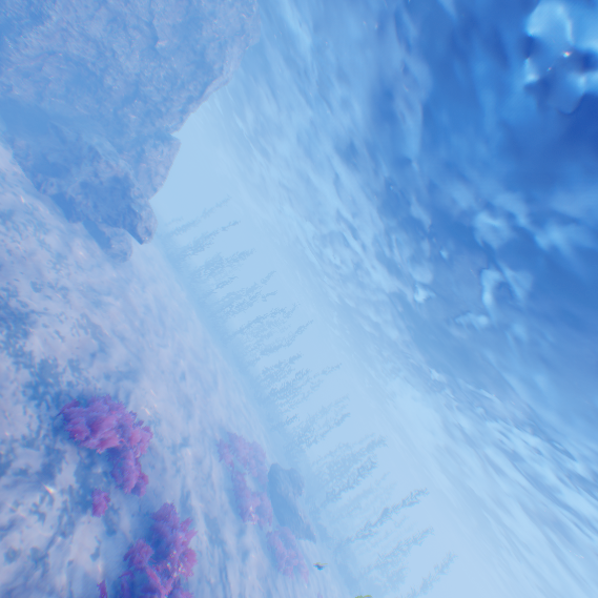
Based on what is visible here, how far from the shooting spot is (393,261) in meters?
19.3

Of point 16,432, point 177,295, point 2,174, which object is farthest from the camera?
point 177,295

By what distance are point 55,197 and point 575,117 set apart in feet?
56.4

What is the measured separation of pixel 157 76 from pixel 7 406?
1552cm

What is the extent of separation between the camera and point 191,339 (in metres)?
21.9

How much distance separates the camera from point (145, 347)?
13.9m

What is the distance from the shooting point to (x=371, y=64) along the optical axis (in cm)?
1167

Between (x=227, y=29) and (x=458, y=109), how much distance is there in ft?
42.7

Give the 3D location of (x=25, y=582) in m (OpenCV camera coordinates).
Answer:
(-3.95, 4.08, 4.85)

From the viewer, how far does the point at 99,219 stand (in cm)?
1407

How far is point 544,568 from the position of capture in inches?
1043

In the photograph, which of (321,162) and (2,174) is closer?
(2,174)

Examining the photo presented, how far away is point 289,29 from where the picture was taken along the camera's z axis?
49.3 feet

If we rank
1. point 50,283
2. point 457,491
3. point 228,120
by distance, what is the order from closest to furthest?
point 50,283 → point 228,120 → point 457,491

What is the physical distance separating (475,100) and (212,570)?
48.2 ft

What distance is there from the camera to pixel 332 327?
52.5m

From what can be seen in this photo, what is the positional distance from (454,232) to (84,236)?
15451 millimetres

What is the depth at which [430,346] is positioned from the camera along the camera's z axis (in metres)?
21.7

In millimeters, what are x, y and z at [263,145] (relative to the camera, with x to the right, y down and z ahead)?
(-3239, -13806, 29623)

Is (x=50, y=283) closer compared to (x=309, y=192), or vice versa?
(x=50, y=283)

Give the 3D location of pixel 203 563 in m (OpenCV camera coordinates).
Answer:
(-2.60, 7.13, 9.23)

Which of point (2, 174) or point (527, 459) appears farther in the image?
point (527, 459)

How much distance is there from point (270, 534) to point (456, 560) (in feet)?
309
